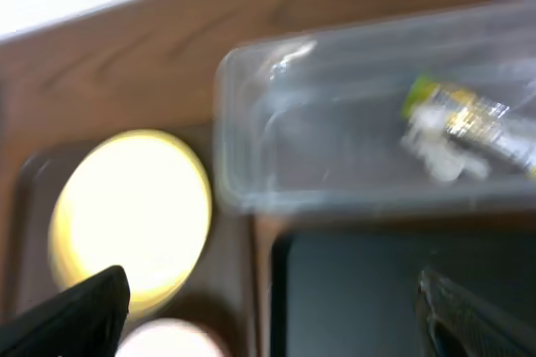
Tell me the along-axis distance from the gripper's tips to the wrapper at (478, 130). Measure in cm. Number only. 19.3
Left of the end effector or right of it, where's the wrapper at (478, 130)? right
